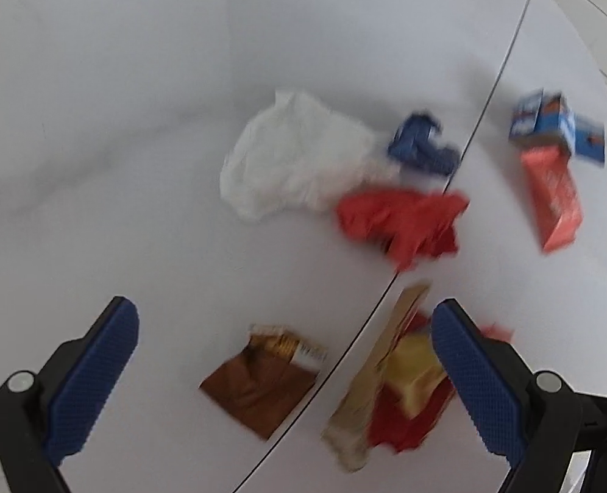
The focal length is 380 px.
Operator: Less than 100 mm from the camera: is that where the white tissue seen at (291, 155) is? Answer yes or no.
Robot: no
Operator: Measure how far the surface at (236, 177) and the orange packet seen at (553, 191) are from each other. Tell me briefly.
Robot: It comes to 233 mm.
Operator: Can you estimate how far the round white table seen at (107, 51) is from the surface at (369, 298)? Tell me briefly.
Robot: Roughly 292 mm in a straight line.
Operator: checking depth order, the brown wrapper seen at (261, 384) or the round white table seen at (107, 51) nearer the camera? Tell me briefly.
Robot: The brown wrapper, I think.
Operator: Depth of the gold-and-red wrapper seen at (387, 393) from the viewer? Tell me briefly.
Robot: 187 mm.
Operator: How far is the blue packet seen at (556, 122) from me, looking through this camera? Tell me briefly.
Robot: That's 235 mm.
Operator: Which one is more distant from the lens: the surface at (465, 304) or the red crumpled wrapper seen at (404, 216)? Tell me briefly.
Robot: The surface at (465, 304), by depth.
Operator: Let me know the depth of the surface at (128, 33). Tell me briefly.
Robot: I'd estimate 269 mm.
